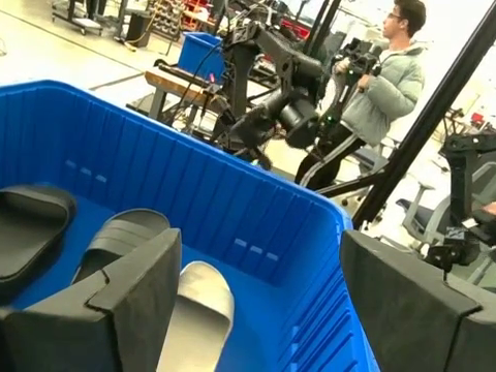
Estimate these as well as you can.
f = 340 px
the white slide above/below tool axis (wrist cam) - down: 276 millimetres
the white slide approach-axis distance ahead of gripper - 286 millimetres
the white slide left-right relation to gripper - left
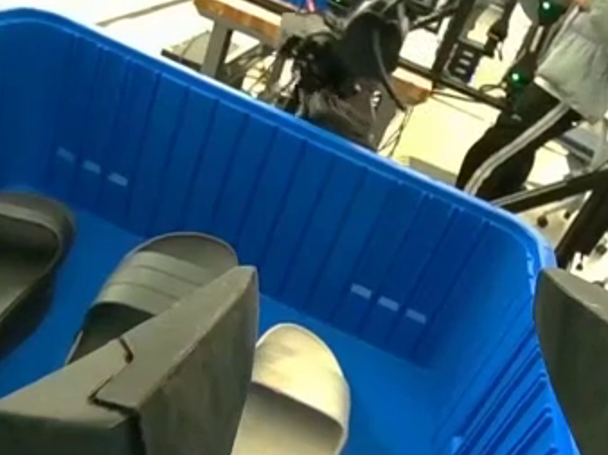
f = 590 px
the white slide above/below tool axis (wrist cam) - down: 277 millimetres
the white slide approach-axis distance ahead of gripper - 288 millimetres
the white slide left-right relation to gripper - left
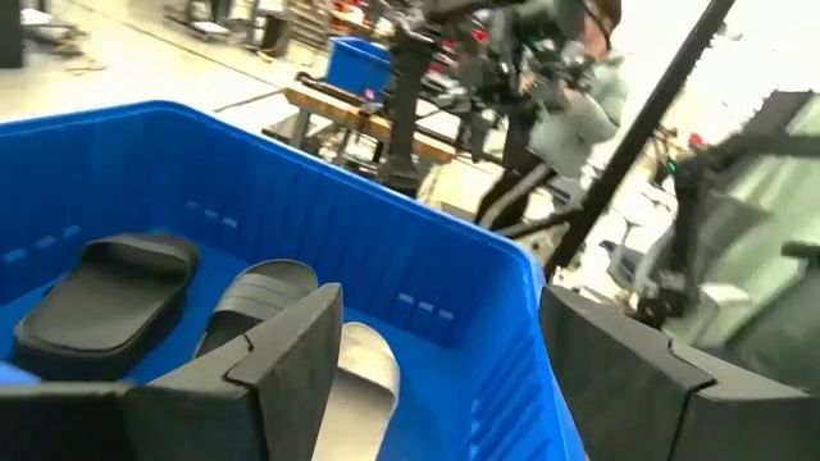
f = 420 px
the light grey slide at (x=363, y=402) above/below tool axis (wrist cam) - down: 283 millimetres
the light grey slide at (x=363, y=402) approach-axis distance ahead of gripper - 278 millimetres
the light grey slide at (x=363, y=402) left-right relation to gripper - left
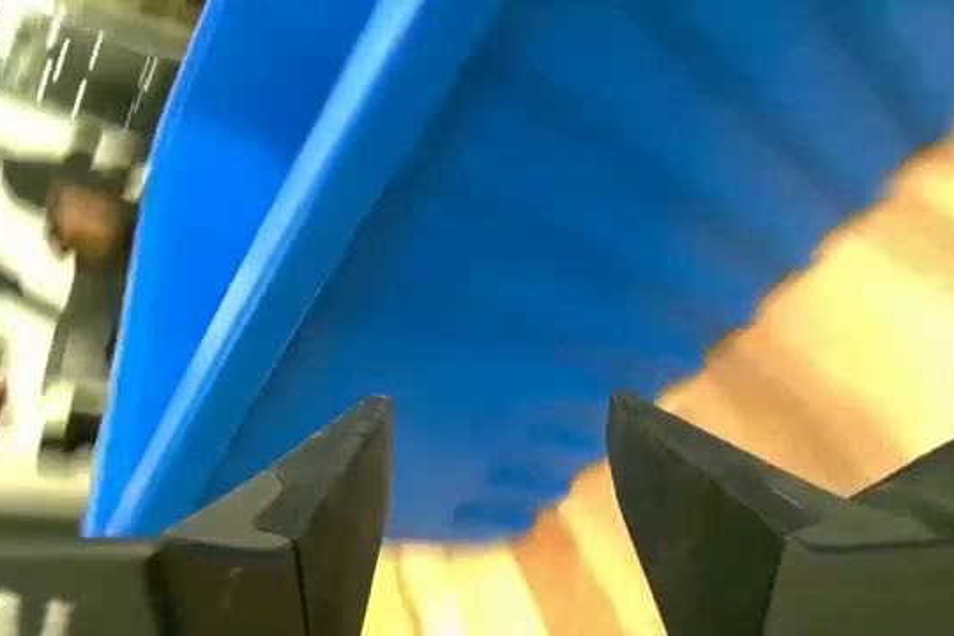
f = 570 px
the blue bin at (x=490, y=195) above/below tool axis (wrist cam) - up: 32 millimetres
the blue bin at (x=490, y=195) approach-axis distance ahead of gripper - 61 millimetres
